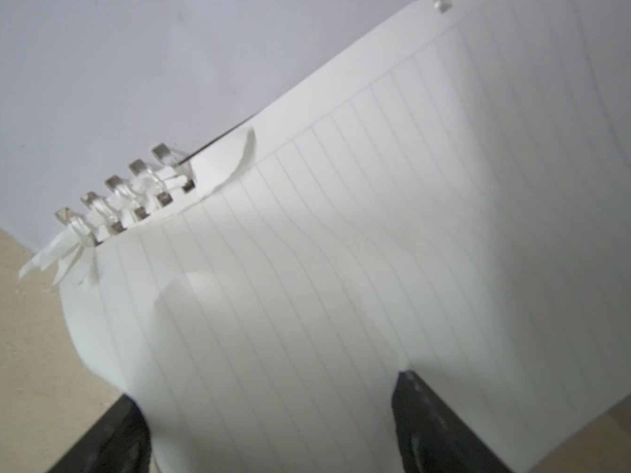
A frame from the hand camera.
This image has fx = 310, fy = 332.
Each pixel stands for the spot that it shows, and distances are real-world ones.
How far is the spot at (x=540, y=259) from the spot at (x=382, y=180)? 2.1 in
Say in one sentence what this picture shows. A ring-bound notebook is open at a blank lined page that is torn along its bound edge, on a tan surface.
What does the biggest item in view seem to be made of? Paper
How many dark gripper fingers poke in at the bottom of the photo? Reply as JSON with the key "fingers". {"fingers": 2}
